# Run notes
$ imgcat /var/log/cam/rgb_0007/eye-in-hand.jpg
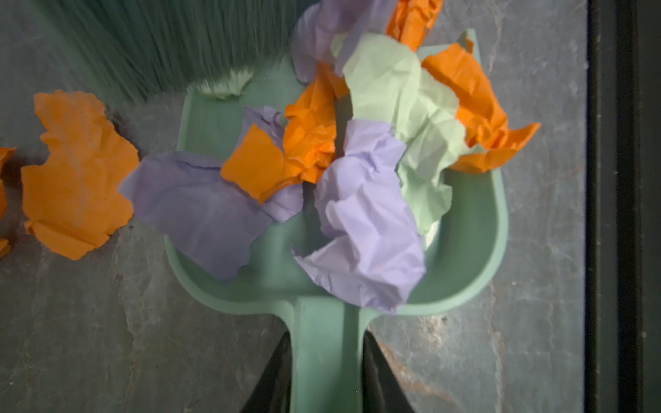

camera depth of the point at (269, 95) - 13.2 centimetres.
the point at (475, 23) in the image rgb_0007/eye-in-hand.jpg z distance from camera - 12.7 centimetres.
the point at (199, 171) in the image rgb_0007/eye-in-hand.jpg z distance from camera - 9.7 centimetres.
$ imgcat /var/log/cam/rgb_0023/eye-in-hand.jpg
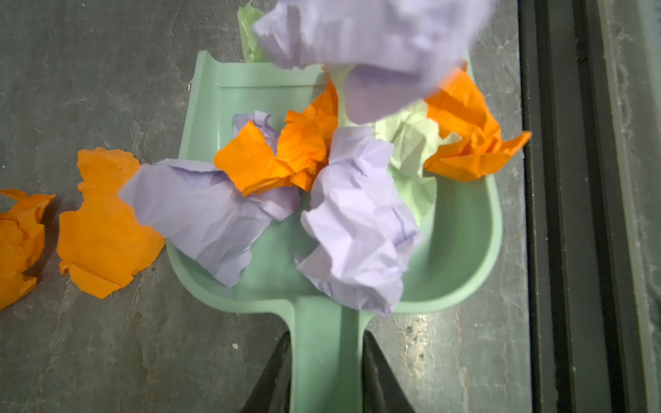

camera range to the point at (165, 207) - 8.6 centimetres.
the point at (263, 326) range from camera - 14.1 centimetres.
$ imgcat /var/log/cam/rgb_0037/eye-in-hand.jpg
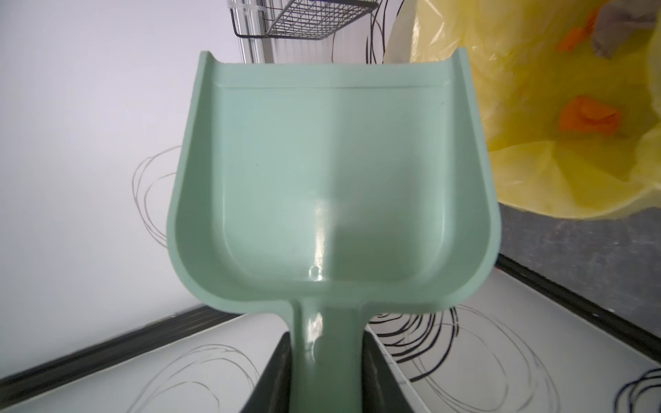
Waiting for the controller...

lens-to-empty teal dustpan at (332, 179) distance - 12.8 centimetres.
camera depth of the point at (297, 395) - 7.6 centimetres.
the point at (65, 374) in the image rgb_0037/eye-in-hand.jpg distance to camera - 36.0 centimetres.
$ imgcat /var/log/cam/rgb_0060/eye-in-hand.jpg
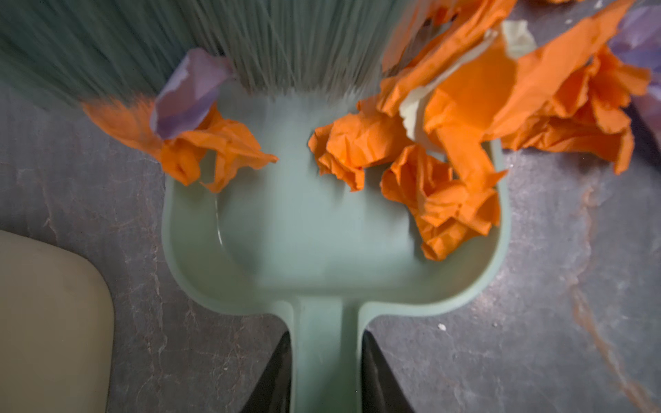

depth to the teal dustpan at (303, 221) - 12.2 centimetres.
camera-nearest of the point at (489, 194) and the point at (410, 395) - The point at (489, 194).
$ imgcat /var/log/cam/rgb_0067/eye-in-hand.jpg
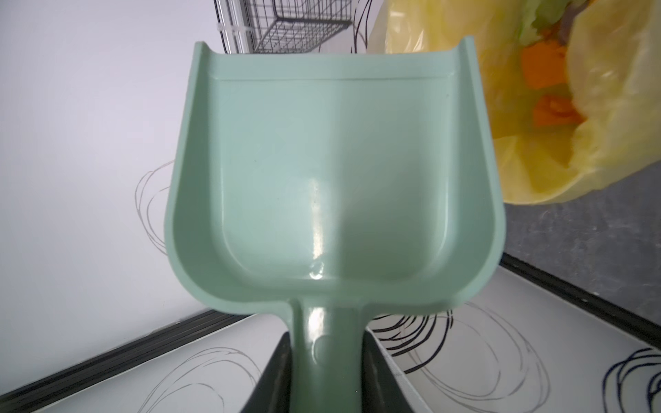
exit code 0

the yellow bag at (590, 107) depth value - 13.2 centimetres.
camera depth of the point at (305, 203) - 12.3 centimetres.
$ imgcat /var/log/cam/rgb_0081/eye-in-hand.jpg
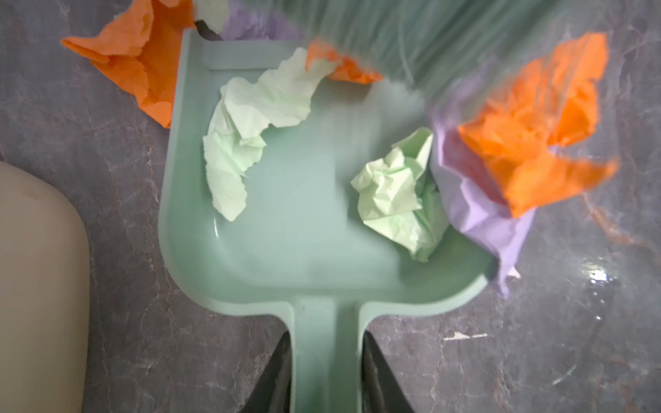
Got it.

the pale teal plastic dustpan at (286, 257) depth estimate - 12.0 centimetres.
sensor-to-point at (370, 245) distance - 11.7 centimetres.
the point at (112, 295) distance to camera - 13.3 centimetres.
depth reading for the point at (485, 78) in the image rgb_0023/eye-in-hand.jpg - 17.5 centimetres.
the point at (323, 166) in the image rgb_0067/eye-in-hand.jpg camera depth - 12.5 centimetres.
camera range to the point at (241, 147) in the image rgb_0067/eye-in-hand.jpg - 12.8 centimetres.
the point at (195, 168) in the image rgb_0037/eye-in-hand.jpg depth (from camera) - 11.4 centimetres.
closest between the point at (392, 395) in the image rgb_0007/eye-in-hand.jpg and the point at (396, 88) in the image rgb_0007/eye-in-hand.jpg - The point at (392, 395) in the image rgb_0007/eye-in-hand.jpg.
